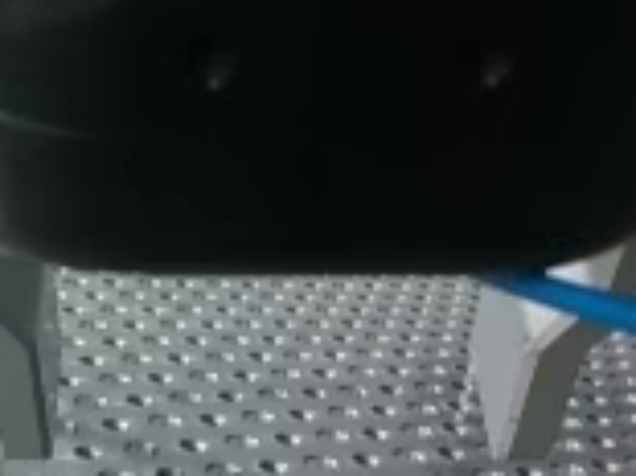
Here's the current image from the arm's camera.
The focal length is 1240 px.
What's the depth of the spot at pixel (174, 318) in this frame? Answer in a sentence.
The spot at pixel (174, 318) has a depth from the camera of 0.391 metres.
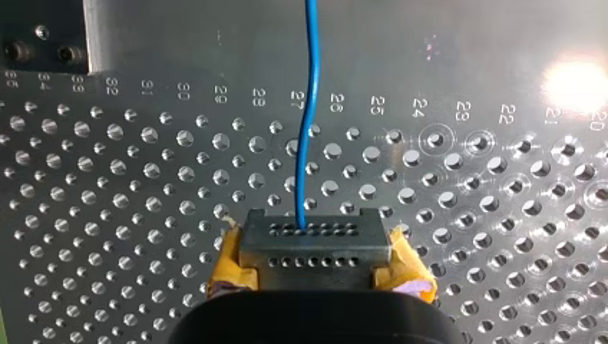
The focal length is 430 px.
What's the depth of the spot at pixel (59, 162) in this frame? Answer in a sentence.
The spot at pixel (59, 162) has a depth from the camera of 0.250 metres.
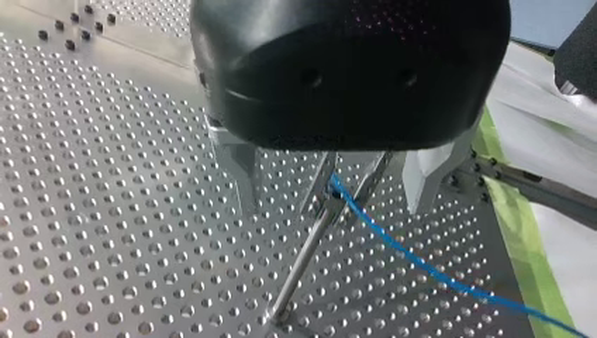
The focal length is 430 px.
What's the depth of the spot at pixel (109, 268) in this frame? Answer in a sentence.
The spot at pixel (109, 268) has a depth from the camera of 0.295 metres.
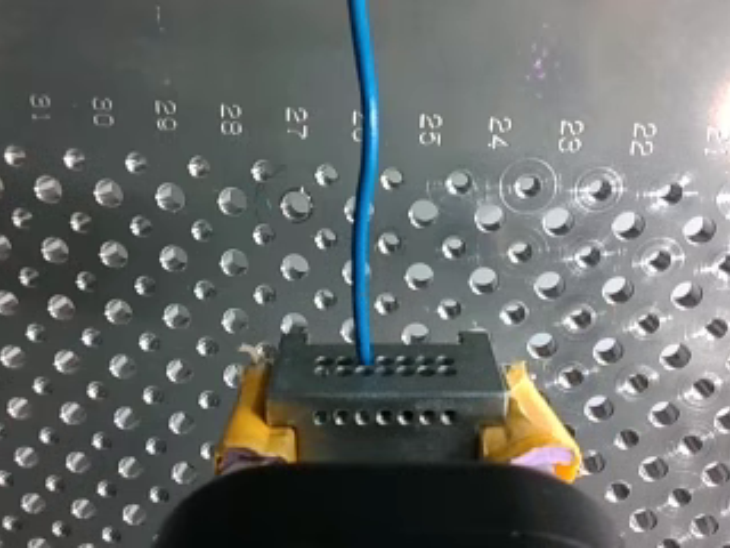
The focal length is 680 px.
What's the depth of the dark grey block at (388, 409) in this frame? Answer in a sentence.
The dark grey block at (388, 409) has a depth from the camera of 0.129 metres.
